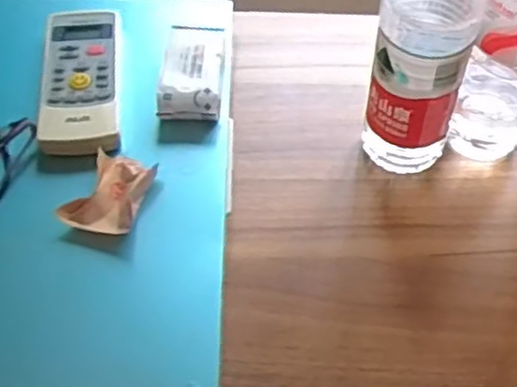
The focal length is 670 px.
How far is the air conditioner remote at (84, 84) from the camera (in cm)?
49.4
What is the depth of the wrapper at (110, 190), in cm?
44.3
